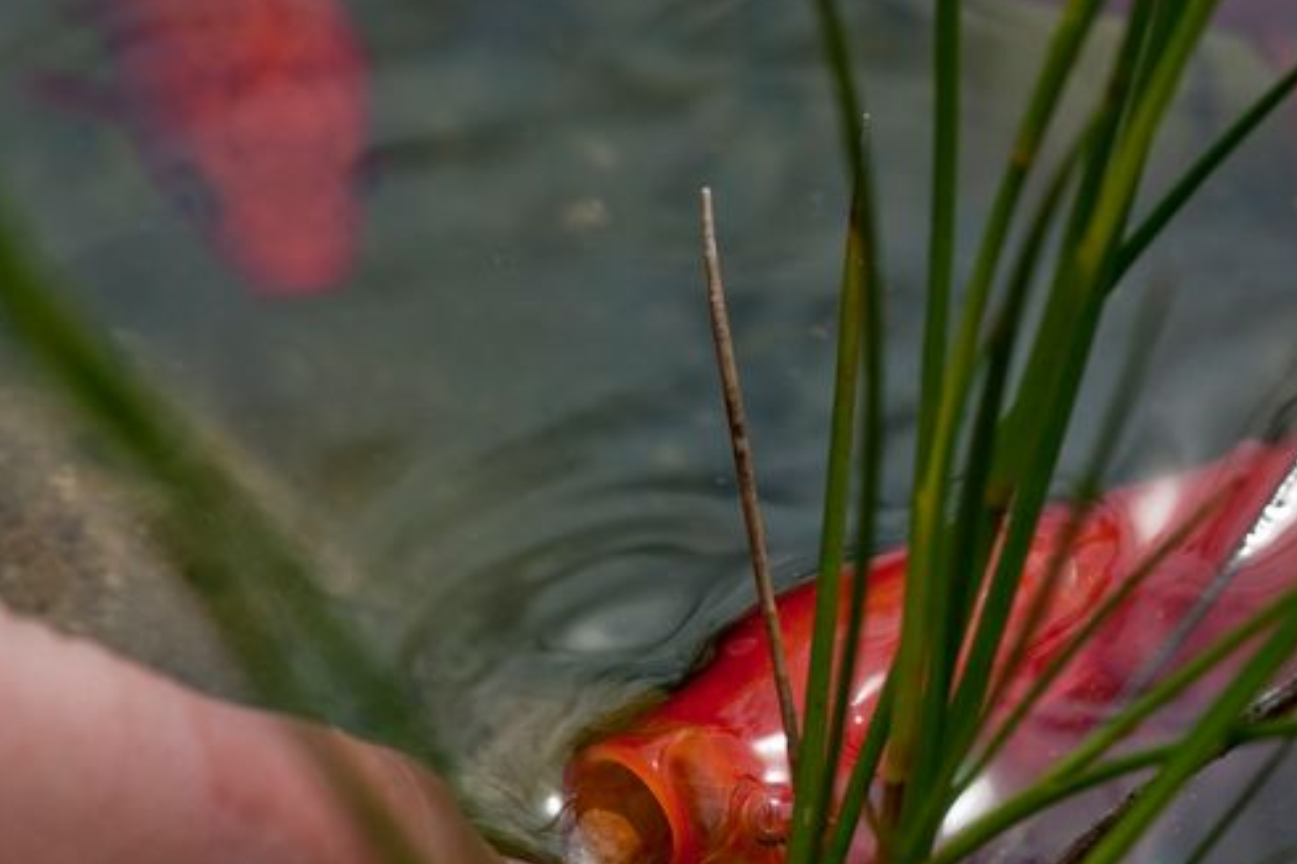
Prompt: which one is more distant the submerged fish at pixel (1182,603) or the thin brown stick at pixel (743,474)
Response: submerged fish

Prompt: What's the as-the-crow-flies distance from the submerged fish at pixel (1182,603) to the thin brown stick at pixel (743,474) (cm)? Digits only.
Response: 9.1

